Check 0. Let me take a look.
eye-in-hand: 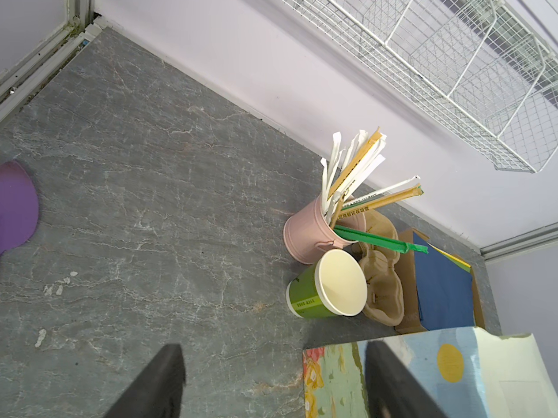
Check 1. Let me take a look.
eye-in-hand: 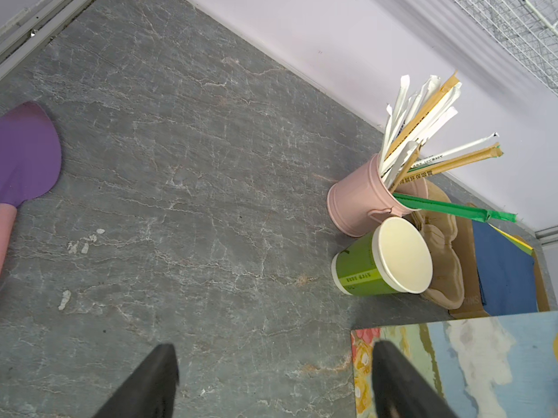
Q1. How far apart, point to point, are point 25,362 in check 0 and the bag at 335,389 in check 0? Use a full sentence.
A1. The distance of point 25,362 in check 0 from the bag at 335,389 in check 0 is about 361 millimeters.

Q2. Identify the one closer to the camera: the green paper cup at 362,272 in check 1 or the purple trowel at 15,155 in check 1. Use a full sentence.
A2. Of the green paper cup at 362,272 in check 1 and the purple trowel at 15,155 in check 1, the one in front from the camera's view is the purple trowel.

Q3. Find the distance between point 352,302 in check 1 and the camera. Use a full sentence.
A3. The distance between the lens and point 352,302 in check 1 is 446 millimeters.

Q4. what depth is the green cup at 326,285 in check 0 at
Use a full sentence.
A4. Along the camera's viewing axis, the green cup at 326,285 in check 0 is 422 millimeters out.

